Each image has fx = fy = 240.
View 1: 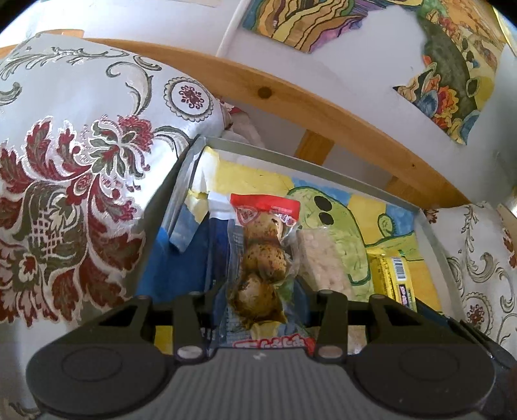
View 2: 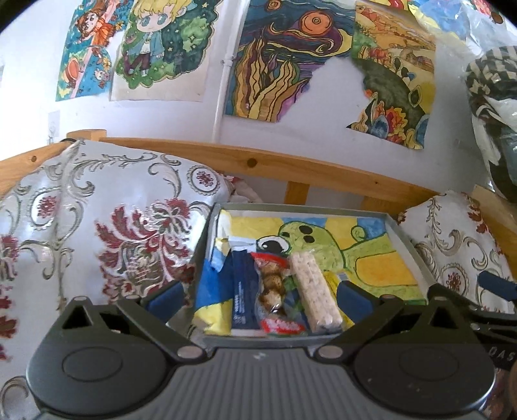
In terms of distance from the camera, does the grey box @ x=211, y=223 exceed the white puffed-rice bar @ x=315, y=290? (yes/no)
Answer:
yes
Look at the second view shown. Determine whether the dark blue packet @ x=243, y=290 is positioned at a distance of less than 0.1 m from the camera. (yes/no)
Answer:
no
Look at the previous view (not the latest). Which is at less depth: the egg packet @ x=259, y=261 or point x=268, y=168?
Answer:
the egg packet @ x=259, y=261
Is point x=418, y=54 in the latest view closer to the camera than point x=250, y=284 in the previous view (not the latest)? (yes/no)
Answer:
no
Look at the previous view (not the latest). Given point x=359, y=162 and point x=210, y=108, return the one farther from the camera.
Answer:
point x=359, y=162
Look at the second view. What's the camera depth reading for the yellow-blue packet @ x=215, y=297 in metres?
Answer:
approx. 0.281 m
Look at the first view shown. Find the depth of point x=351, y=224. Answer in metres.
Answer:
approx. 0.283 m
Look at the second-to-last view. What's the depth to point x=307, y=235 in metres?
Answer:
approx. 0.213 m
